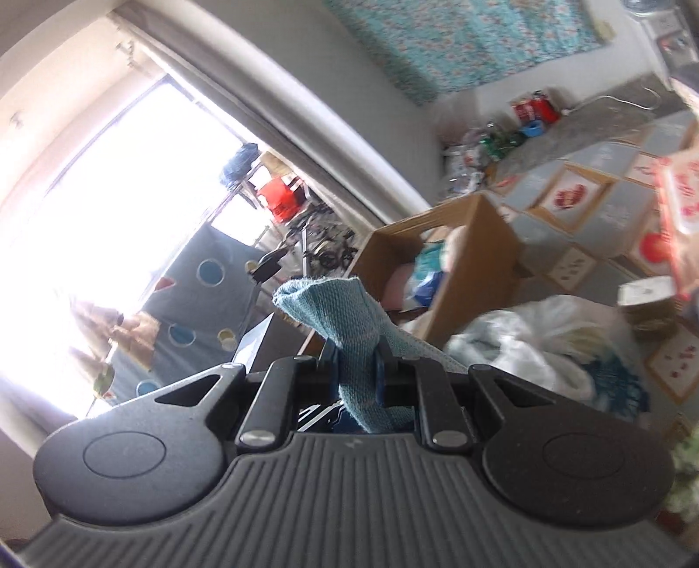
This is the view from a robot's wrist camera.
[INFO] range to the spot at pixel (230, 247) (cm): 269.6
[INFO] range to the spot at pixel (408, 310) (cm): 58.3
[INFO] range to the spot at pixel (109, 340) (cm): 155.4
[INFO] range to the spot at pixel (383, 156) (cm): 173.5
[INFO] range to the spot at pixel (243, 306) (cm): 268.9
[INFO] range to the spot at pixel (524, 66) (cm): 138.4
